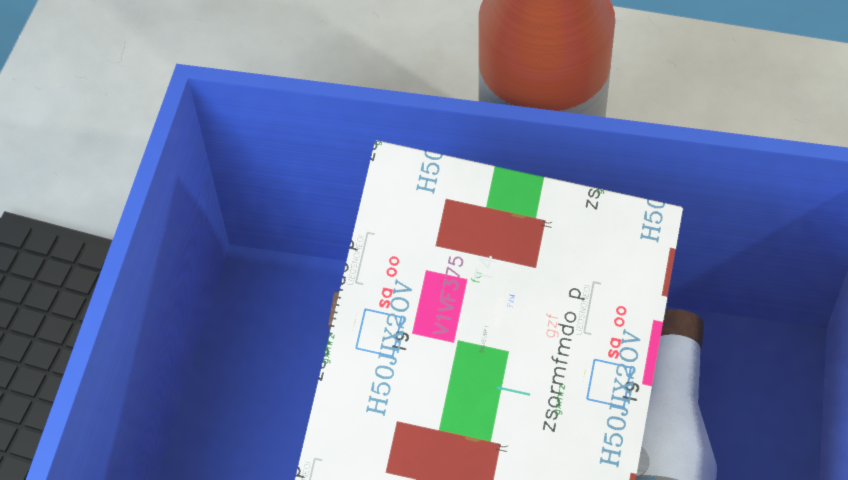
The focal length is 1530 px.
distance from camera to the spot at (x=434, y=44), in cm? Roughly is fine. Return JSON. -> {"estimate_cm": 109}
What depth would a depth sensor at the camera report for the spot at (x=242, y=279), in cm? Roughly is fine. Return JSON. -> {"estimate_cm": 98}
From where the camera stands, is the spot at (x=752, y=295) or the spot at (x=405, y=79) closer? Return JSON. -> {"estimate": "spot at (x=752, y=295)"}
